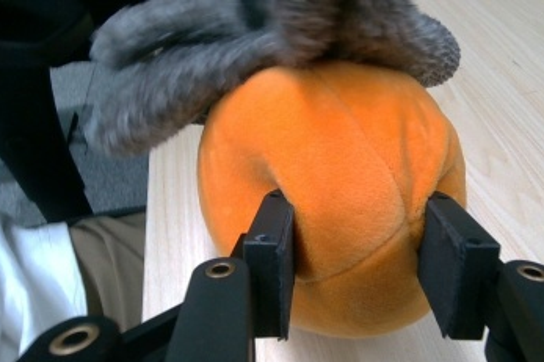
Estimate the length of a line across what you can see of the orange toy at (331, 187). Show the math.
True size ~ 7.8 cm
Edge pixels: (331, 61), (331, 334)
Size in the image = 334 - 61 = 273 px
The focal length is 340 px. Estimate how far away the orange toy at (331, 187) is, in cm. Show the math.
Distance from the camera = focal length * true size / size in the image = 340 * 7.8 / 273 = 9.7 cm
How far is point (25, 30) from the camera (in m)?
0.260
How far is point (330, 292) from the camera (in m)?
0.089
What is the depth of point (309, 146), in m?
0.089
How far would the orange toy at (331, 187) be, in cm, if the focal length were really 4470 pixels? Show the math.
Distance from the camera = focal length * true size / size in the image = 4470 * 7.8 / 273 = 127.7 cm
